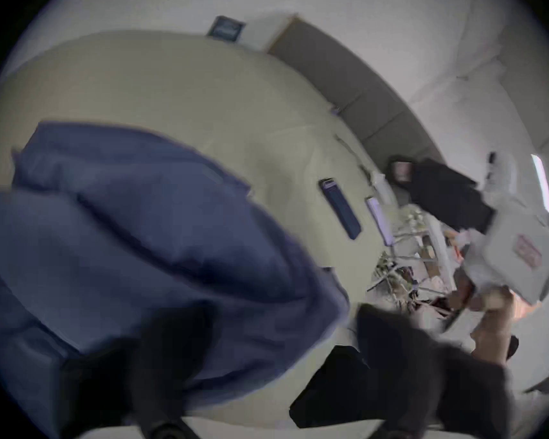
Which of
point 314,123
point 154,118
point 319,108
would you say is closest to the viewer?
point 154,118

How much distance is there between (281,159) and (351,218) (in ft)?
0.639

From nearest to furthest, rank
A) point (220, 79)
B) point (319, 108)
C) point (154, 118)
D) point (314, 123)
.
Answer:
point (154, 118) → point (220, 79) → point (314, 123) → point (319, 108)

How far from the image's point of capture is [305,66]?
66.6 centimetres

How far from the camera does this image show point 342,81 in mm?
597

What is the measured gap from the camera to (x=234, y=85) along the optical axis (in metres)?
0.338

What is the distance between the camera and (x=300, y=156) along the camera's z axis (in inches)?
13.93

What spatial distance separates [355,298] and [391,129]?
65.0 centimetres

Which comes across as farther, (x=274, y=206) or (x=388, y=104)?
(x=388, y=104)

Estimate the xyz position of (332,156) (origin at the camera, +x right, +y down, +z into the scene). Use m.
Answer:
(0.152, -0.167, 0.445)

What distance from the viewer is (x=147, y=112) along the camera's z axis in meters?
0.193

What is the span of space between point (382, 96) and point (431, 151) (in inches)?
11.43

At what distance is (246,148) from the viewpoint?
273mm

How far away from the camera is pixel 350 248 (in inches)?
13.03

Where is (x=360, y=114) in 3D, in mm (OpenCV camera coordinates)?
(345, -436, 614)

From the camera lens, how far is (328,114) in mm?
561

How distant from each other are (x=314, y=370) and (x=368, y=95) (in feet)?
2.841

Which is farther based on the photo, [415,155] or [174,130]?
[415,155]

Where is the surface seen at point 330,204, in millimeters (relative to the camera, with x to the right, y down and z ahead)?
(110, -30, 348)

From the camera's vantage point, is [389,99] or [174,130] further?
[389,99]

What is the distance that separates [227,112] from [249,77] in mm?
224

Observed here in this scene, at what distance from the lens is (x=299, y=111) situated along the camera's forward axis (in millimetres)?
448

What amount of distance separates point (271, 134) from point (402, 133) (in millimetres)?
566
